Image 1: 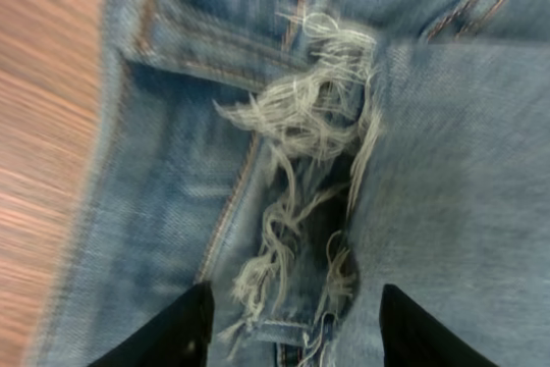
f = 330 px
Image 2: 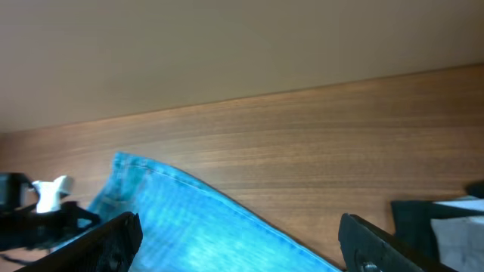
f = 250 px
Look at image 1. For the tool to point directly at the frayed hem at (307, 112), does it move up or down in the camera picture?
up
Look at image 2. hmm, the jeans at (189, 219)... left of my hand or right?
left
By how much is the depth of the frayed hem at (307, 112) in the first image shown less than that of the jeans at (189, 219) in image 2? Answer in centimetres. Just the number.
39.2
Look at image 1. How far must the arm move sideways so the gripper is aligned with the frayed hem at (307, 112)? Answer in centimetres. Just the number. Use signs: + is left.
-0.4
